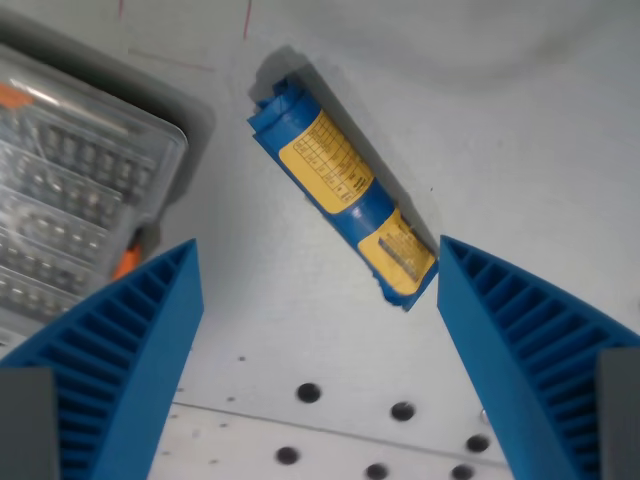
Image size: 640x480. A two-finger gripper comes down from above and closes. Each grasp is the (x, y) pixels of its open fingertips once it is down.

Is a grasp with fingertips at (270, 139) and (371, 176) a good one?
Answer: No

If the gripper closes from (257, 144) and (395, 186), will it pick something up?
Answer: No

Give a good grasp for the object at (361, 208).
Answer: [[309, 223], [393, 162]]

